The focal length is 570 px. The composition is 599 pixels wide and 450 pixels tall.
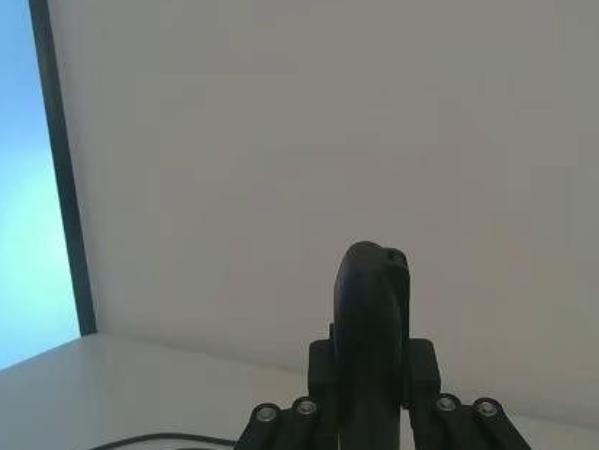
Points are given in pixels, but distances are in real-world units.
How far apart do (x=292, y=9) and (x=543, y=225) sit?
0.318m

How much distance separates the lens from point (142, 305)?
2.536 feet

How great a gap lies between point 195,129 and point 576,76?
405mm

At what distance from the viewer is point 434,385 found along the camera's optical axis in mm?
153

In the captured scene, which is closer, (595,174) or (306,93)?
(595,174)

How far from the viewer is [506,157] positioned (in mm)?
491

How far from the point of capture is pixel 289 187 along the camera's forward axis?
61.5 cm

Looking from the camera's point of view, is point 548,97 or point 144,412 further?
point 144,412

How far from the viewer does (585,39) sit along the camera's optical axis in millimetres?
441

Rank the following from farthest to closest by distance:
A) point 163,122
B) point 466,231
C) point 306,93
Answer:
point 163,122 → point 306,93 → point 466,231

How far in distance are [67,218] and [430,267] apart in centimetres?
51.6

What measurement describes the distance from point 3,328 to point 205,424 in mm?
603

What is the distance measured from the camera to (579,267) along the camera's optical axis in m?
0.477

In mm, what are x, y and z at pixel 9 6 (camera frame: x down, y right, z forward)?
(-303, -401, 827)

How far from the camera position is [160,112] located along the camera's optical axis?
0.688 m

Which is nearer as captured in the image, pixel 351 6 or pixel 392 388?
pixel 392 388

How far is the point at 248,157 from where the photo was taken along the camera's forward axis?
634mm

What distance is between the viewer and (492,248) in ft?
1.686

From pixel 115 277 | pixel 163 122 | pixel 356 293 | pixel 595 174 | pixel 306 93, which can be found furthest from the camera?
pixel 115 277

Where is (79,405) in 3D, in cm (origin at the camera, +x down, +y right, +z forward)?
(18.9, -23.0, 61.2)

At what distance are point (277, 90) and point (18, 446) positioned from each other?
0.422m

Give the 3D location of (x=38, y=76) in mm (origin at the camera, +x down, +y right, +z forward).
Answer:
(-195, -341, 780)

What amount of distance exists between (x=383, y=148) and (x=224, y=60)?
207 millimetres
